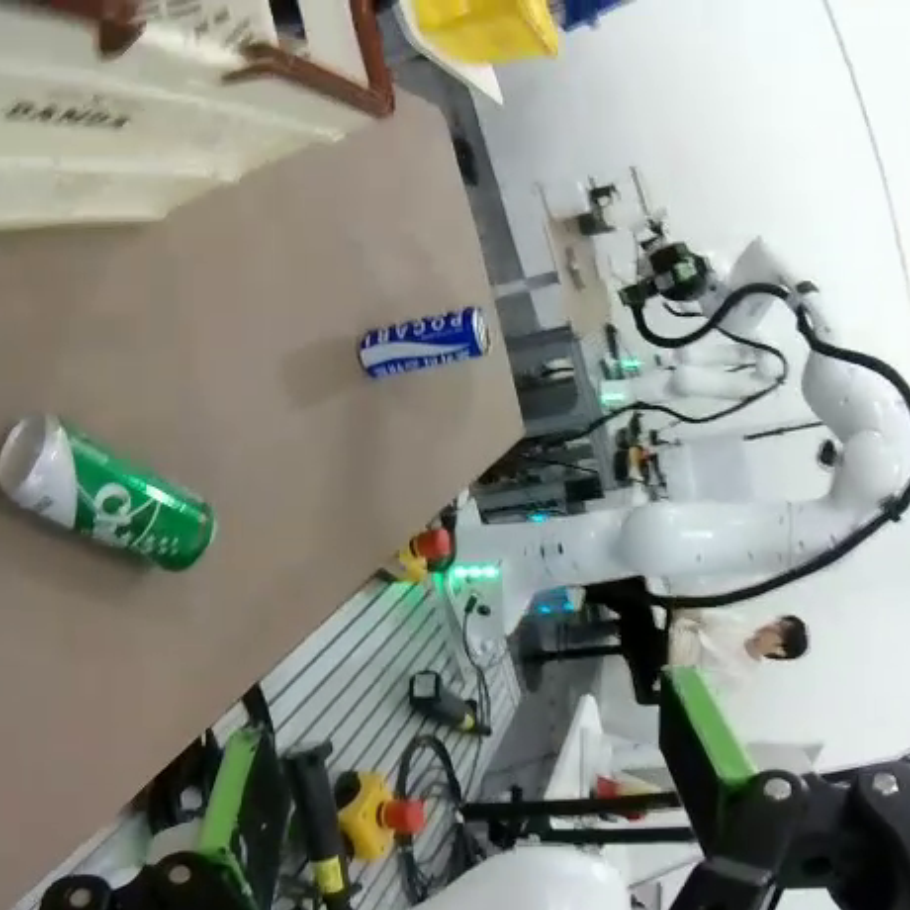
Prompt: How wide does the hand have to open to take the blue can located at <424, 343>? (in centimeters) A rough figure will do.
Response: 5 cm, roughly.

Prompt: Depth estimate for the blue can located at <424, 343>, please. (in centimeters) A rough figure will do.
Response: I'd say 72 cm.

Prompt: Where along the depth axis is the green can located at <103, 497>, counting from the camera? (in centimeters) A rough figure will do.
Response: About 36 cm.

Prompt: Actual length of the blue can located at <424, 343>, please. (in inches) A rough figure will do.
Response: It's 6 in long.

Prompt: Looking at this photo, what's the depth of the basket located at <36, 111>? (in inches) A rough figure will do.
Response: It's roughly 9 in from the lens.

